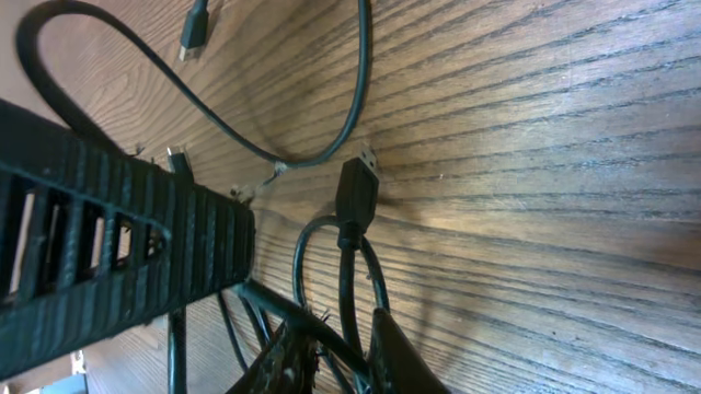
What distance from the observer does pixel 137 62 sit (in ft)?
1.07

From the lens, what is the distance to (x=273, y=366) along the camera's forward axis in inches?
2.45

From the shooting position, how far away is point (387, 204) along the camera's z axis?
0.505ft

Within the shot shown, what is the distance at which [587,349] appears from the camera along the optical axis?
0.11 metres

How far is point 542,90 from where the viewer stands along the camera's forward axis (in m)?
0.11

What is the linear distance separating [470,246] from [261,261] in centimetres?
14.0

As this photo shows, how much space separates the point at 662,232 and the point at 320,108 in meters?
0.14

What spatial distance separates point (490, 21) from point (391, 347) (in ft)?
0.35

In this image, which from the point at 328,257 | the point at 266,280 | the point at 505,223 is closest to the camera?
the point at 505,223

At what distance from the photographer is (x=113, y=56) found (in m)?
0.37

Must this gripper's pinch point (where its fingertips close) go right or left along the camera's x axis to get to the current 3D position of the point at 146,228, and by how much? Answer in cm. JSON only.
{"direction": "left", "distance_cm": 3.6}

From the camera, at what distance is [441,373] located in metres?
0.15

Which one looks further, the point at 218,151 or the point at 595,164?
the point at 218,151

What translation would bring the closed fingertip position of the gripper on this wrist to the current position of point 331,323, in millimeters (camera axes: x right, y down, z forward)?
(-8, 33, 93)

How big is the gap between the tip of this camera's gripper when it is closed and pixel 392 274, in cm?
6.5

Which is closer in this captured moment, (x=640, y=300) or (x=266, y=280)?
(x=640, y=300)

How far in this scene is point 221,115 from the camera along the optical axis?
237mm

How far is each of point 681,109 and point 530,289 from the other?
0.213ft

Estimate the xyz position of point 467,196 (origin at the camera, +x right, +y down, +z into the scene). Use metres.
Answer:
(0.044, 0.001, 0.129)

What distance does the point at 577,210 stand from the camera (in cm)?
10.7

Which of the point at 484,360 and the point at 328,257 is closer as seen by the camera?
the point at 484,360

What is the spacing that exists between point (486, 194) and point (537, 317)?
0.146 ft

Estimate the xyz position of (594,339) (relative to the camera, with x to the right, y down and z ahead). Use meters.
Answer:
(0.076, 0.044, 0.108)

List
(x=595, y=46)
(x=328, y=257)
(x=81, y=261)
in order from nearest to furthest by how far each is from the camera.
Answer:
1. (x=81, y=261)
2. (x=595, y=46)
3. (x=328, y=257)

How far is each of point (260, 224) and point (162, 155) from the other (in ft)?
0.49

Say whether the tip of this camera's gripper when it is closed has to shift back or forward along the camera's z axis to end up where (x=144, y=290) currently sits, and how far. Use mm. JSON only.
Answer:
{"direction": "back", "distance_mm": 36}

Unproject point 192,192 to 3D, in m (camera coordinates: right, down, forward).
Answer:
(-0.029, -0.001, 0.067)
